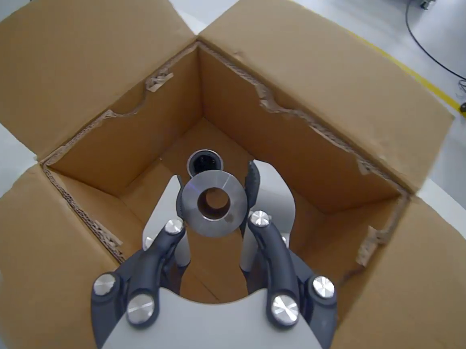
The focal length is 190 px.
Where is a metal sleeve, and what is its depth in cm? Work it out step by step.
Position in the image: (233, 211)
Endpoints: (187, 182), (240, 224)
Apparent span = sqrt((240 - 187)^2 + (224 - 182)^2) = 68 px
Real span ≈ 3.6 cm
Depth = focal length * real span / apparent span = 190 * 3.6 / 68 = 10.1 cm
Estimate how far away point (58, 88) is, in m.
0.181
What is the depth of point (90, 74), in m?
0.191
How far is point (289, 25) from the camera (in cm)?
22.5
